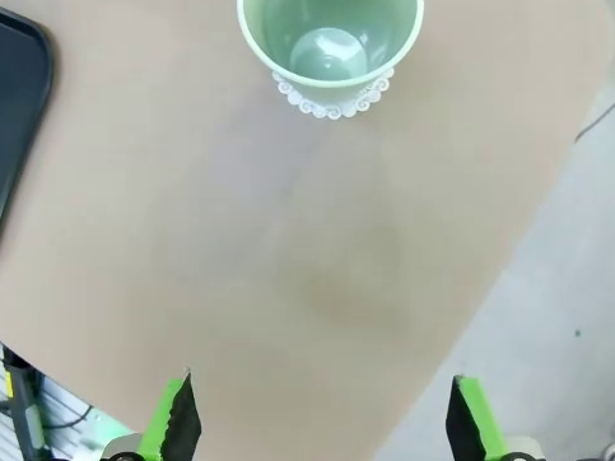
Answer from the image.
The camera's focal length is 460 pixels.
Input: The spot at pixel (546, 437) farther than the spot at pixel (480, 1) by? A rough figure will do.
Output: 0.90 m
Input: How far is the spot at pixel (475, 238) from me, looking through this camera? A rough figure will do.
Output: 0.38 m
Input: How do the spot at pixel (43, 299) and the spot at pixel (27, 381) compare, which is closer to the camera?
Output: the spot at pixel (43, 299)
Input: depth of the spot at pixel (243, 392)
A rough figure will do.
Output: 0.40 m
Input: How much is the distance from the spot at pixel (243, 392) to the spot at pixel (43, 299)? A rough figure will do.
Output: 0.22 m
